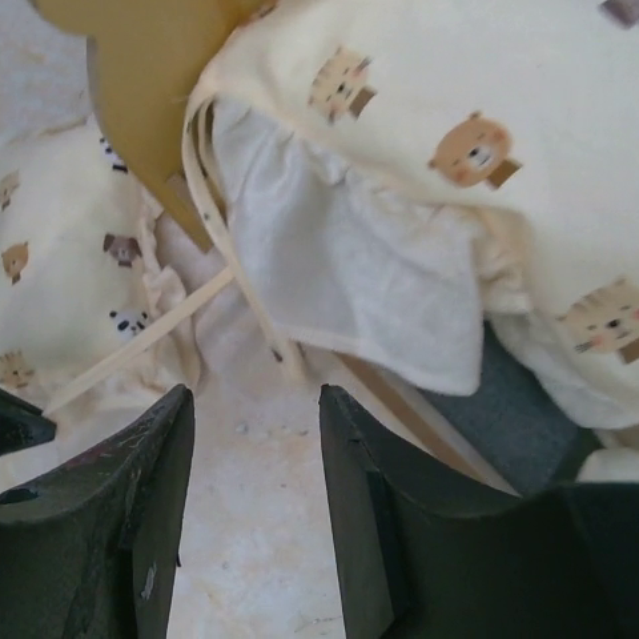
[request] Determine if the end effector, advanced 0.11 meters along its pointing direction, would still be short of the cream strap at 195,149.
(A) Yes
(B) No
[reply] A
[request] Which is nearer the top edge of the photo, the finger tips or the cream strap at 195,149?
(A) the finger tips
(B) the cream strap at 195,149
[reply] B
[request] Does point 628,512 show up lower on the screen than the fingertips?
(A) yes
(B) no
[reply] A
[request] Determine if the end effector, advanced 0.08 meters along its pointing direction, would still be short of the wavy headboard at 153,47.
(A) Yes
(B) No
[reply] A
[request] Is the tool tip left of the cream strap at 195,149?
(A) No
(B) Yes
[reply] A
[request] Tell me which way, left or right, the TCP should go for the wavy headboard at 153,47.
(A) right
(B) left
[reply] B
